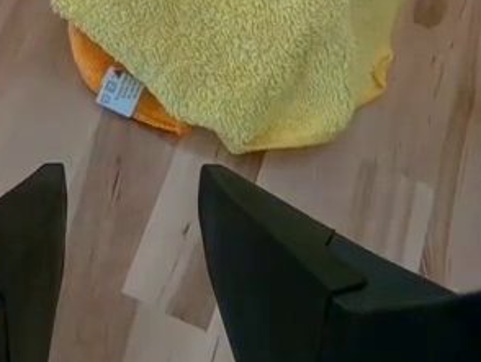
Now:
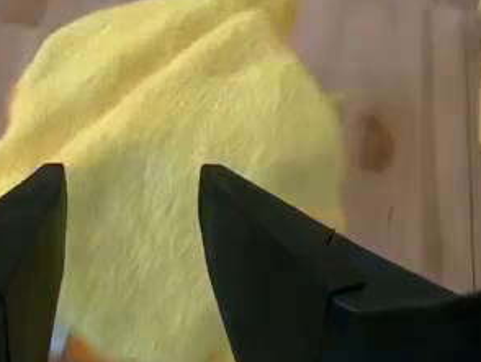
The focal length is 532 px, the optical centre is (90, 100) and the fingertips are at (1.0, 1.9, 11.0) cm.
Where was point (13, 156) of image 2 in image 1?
out of view
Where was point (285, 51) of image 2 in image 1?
out of view
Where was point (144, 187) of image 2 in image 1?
out of view
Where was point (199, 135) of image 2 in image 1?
out of view
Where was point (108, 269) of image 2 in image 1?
[191, 28]
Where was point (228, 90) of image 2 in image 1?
out of view
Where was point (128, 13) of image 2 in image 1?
out of view
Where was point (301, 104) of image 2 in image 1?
out of view
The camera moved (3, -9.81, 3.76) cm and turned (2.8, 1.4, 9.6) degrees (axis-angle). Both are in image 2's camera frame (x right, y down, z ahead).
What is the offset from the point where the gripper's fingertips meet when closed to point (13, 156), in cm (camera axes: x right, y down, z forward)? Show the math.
In image 1: out of view, so can't triangulate
Depth: about 23.4 cm
Right of the camera = (x - centre x) * depth / focal length = (13 - 90) * 23.4 / 532 = -3.4 cm
Down from the camera = (y - centre y) * depth / focal length = (156 - 100) * 23.4 / 532 = 2.5 cm
Offset = (right, down, depth) - fingertips = (-3.4, 2.5, 23.4) - (1.0, 1.9, 11.0) = (-4.4, 0.6, 12.4) cm
Between the fingers? no
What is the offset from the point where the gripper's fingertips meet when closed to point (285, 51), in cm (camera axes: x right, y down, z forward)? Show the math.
In image 1: out of view, so can't triangulate
Depth: about 23.8 cm
Right of the camera = (x - centre x) * depth / focal length = (285 - 90) * 23.8 / 532 = 8.7 cm
Down from the camera = (y - centre y) * depth / focal length = (51 - 100) * 23.8 / 532 = -2.2 cm
Offset = (right, down, depth) - fingertips = (8.7, -2.2, 23.8) - (1.0, 1.9, 11.0) = (7.7, -4.1, 12.8) cm
Between the fingers? no
